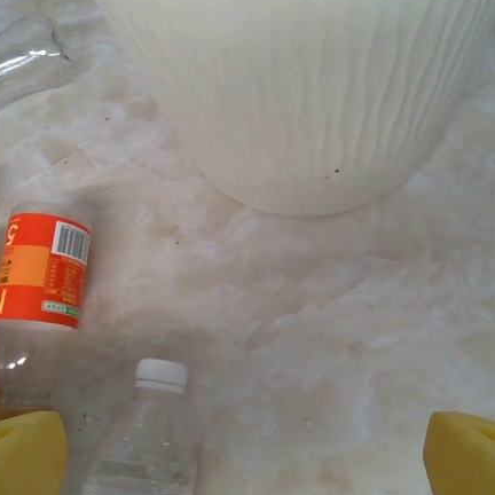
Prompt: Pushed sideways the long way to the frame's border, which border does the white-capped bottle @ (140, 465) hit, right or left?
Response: Right.

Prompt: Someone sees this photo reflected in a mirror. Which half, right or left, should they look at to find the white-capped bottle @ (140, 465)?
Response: Right.

